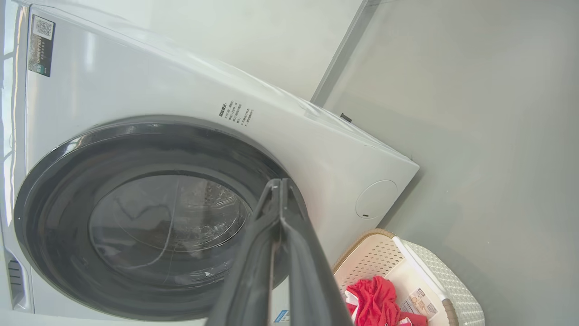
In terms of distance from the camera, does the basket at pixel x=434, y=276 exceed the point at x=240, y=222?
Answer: no
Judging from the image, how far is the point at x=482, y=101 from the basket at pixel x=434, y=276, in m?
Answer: It comes to 0.389 meters.
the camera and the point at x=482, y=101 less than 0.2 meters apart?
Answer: no
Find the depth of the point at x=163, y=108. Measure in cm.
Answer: Depth: 31.8 centimeters.
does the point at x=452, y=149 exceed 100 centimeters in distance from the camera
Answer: no
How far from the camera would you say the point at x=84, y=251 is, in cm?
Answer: I'd say 39.1 centimeters.
